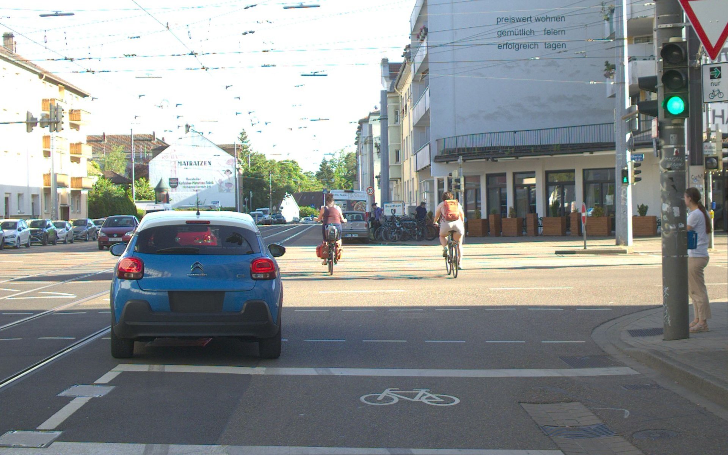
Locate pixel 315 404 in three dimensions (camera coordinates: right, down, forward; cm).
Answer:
(-37, 144, 1040)

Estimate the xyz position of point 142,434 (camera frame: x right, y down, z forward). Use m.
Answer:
(-1.52, 1.46, 9.01)

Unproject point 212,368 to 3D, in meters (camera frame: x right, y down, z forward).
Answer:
(-1.44, 1.39, 12.53)

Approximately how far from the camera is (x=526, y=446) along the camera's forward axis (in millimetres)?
8784

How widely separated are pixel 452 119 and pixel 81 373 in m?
53.5

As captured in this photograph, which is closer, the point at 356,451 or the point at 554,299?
the point at 356,451

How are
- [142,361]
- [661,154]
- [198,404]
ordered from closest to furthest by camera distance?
[198,404], [142,361], [661,154]

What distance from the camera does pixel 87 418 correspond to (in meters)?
9.43

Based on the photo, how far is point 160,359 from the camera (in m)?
13.1

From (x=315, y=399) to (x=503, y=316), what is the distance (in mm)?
8044

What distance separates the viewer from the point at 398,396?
35.7 feet

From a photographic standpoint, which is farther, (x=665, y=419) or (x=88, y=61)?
(x=88, y=61)

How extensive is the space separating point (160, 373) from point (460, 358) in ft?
10.7

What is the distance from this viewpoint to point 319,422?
31.4 ft

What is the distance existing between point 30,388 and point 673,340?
7.15 meters

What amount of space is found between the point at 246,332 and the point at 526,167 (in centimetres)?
5098

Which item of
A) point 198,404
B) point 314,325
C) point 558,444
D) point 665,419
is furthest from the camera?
point 314,325

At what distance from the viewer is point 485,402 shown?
420 inches

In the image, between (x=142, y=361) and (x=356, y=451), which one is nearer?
(x=356, y=451)

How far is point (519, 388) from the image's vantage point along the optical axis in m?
11.4

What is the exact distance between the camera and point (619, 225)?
5461 centimetres

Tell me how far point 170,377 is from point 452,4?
54.5 m

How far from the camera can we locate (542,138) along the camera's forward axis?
64.5m
